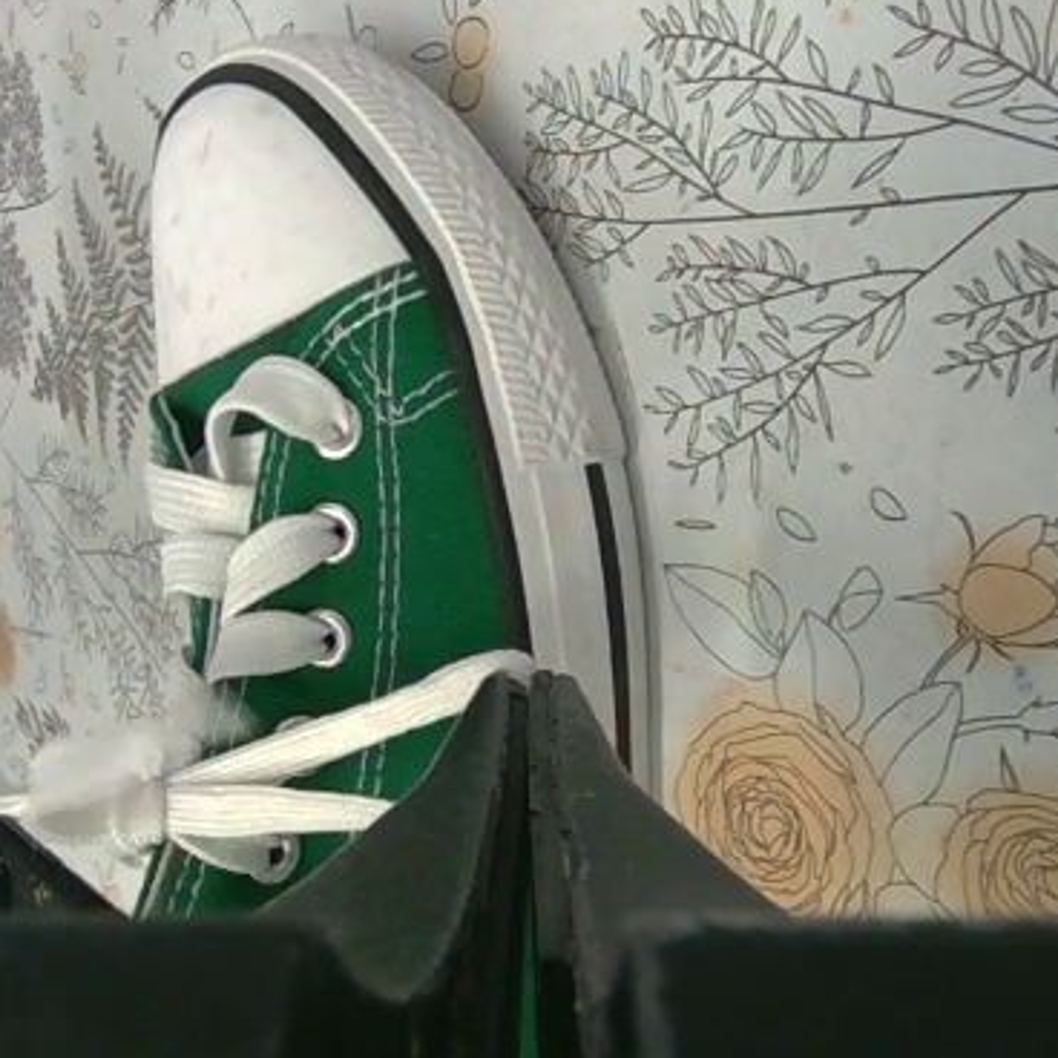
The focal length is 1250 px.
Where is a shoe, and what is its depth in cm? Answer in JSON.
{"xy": [386, 484], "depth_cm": 19.7}
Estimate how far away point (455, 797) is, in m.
0.102
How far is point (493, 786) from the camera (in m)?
0.105
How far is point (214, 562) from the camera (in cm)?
20.8
